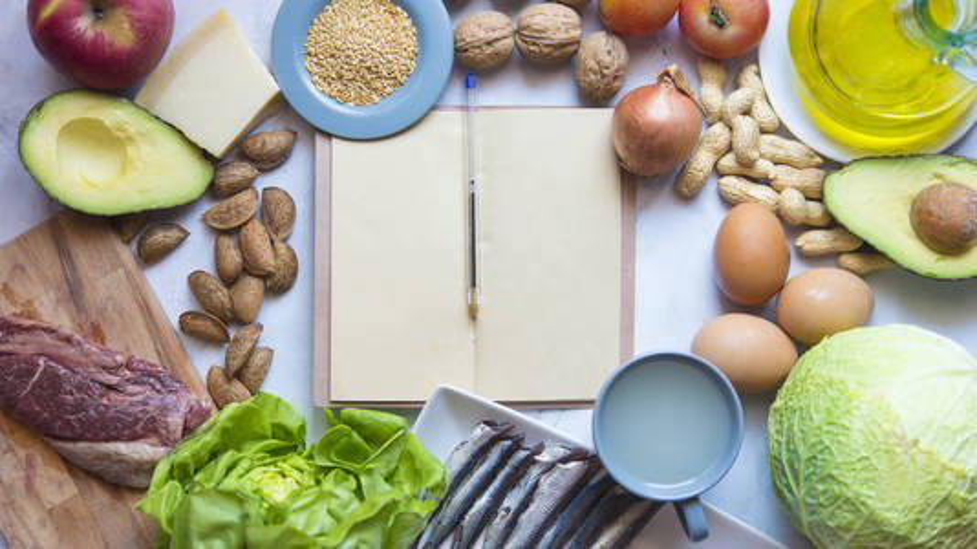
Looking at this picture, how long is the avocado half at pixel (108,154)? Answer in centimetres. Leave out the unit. 12.0
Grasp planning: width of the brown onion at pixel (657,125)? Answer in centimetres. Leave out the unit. 5.3
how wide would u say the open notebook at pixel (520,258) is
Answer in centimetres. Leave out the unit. 20.6
